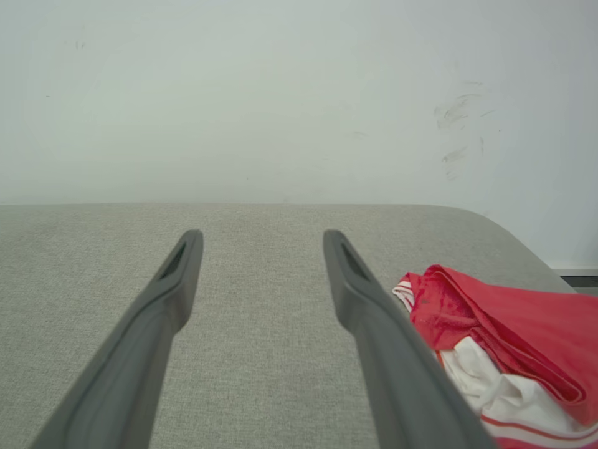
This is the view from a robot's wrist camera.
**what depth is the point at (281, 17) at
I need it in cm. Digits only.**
53.2

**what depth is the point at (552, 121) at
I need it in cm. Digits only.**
64.7

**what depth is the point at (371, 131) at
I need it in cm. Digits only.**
64.4

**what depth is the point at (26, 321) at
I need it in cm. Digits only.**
26.1

